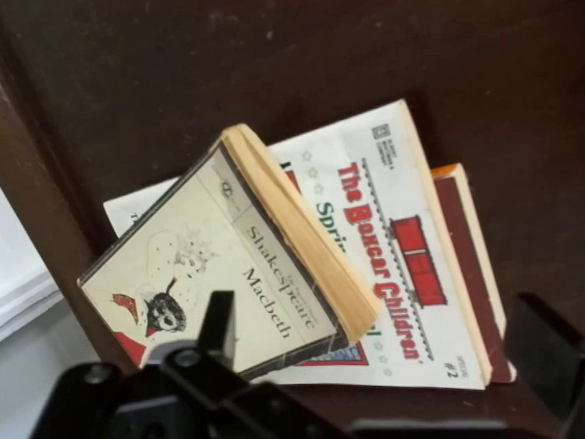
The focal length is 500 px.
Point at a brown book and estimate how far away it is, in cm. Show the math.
Location: (464, 260)
Edges: (446, 166), (508, 383)
Apparent span = √((508 − 446)² + (383 − 166)²) = 226 px
Physical span ≈ 10.2 cm
Depth = focal length × physical span ÷ apparent span = 500 × 10.2 ÷ 226 = 22.6 cm
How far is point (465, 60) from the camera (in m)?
0.194
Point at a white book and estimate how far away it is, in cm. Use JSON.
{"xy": [379, 232], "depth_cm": 21.5}
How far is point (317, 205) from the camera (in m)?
0.225
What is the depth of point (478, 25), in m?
0.187
